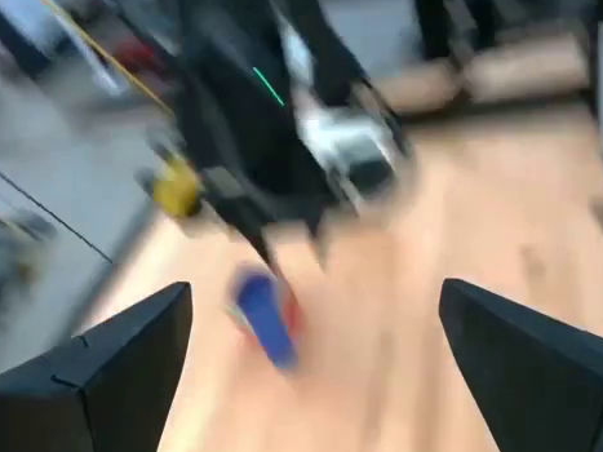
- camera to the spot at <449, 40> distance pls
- 0.913m.
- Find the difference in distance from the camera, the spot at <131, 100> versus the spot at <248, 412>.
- 3.410m.
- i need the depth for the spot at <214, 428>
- 0.475m.
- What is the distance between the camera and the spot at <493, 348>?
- 0.085m.
